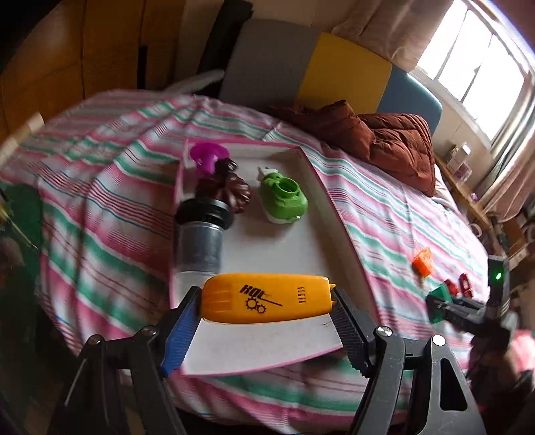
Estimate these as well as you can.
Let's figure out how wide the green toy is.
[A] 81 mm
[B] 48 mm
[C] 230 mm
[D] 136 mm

B

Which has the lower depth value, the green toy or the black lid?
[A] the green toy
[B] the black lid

B

